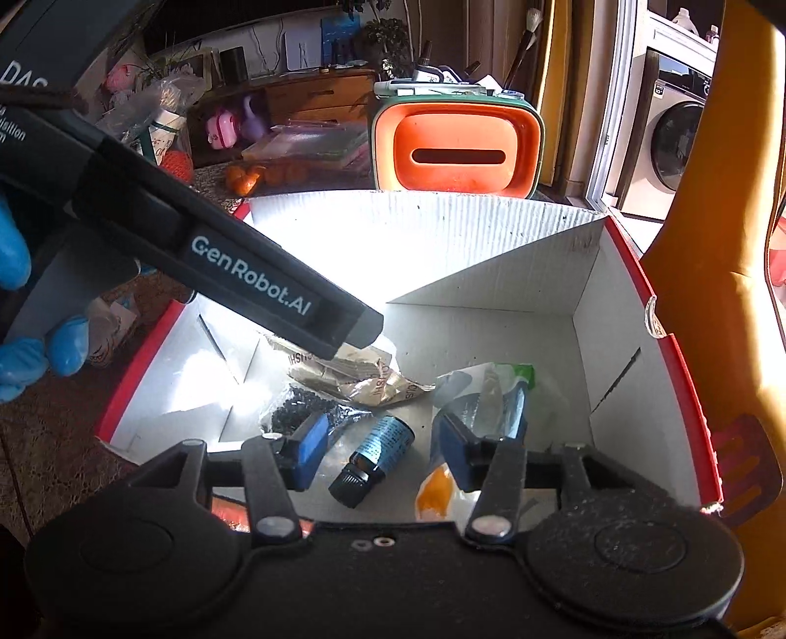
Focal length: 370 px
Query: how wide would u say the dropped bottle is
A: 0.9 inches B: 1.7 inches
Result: A: 0.9 inches
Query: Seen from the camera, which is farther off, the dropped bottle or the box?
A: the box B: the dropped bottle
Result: A: the box
